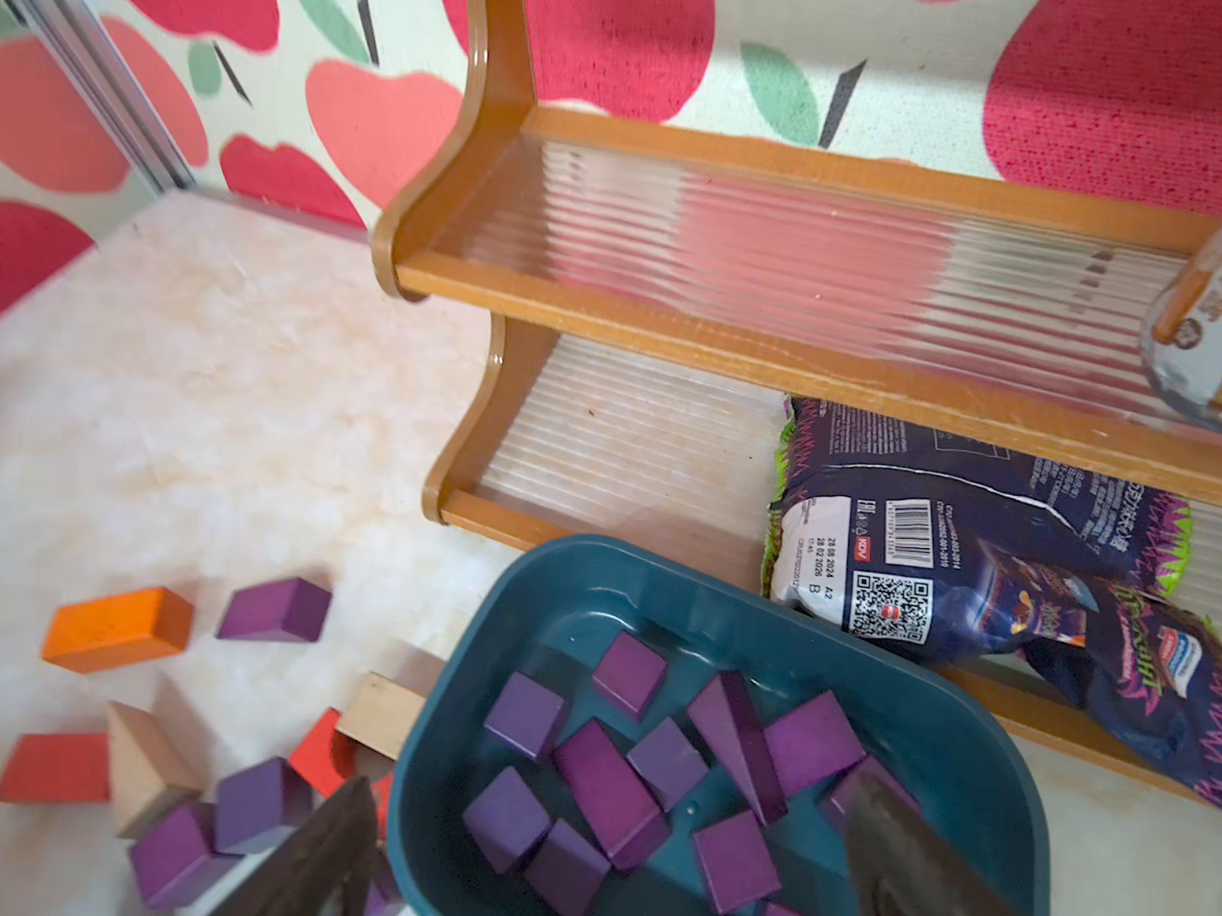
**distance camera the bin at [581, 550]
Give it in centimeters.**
About 28.8 centimeters.

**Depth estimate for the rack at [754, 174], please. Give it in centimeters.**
Around 29.0 centimeters.

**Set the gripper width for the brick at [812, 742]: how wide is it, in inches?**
I'd estimate 1.5 inches.

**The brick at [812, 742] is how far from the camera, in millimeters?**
Depth: 267 millimeters.

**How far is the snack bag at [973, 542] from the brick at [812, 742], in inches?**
They're about 4.5 inches apart.

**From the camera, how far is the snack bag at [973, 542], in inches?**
10.2 inches or so.

